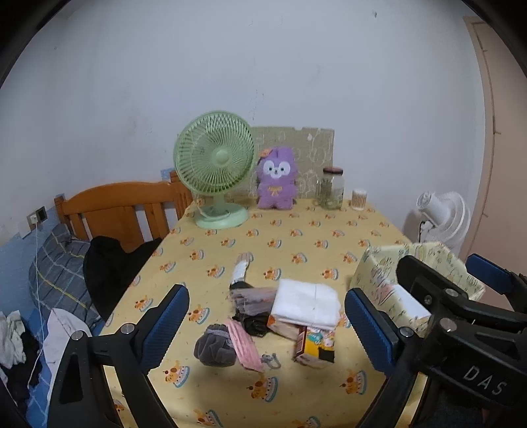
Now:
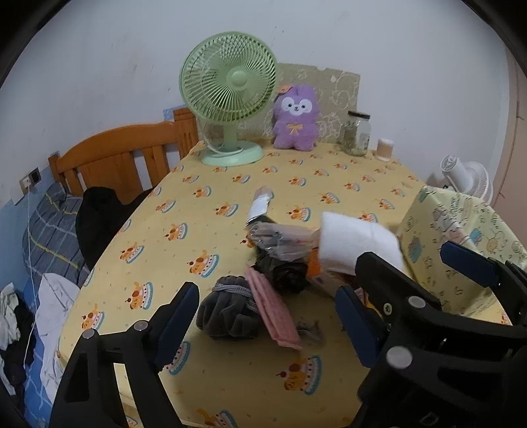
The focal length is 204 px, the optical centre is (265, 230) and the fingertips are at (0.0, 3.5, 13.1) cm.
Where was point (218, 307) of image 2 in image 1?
[208, 343]
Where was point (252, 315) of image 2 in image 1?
[229, 349]
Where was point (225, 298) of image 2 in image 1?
[212, 338]
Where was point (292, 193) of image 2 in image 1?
[268, 255]
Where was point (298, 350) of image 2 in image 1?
[261, 372]
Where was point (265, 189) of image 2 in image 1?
[245, 256]
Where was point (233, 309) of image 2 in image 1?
[217, 345]
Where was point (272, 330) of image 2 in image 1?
[240, 358]
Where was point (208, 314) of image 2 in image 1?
[201, 348]
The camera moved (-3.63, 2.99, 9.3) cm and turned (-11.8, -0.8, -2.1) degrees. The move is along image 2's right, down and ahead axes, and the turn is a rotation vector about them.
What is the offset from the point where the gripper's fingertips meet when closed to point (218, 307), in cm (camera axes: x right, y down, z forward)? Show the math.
Same point in image 1: (208, 343)
Lens distortion: too large to triangulate
Estimated depth ≈ 15.7 cm
Right of the camera ≈ -3.9 cm
Down from the camera ≈ 6.4 cm
From the fingertips = (right, down, depth) − fingertips = (-3.9, 6.4, 15.7) − (0.0, 3.5, 13.1) = (-3.9, 2.9, 2.6) cm
Between the fingers? no
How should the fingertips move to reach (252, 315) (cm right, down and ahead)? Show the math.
Same point in image 1: (229, 349)
Lens distortion: too large to triangulate
Estimated depth ≈ 15.8 cm
Right of the camera ≈ -1.1 cm
Down from the camera ≈ 7.1 cm
From the fingertips = (right, down, depth) − fingertips = (-1.1, 7.1, 15.8) − (0.0, 3.5, 13.1) = (-1.1, 3.6, 2.7) cm
Between the fingers? no
